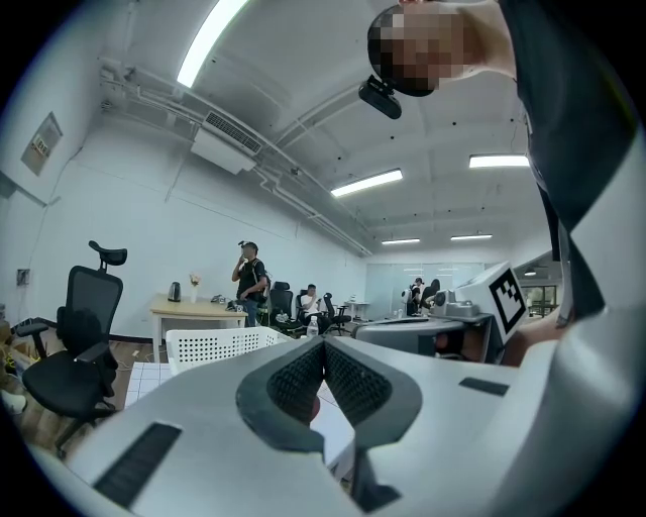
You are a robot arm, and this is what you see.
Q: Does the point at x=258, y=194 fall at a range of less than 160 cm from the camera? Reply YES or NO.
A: NO
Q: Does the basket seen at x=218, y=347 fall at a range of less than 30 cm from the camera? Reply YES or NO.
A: NO
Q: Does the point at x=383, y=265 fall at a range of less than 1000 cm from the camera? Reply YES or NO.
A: YES
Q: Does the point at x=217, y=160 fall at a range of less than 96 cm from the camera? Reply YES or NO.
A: NO
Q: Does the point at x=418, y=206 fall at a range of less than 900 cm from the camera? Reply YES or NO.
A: YES
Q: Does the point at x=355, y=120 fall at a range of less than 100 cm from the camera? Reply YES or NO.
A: NO
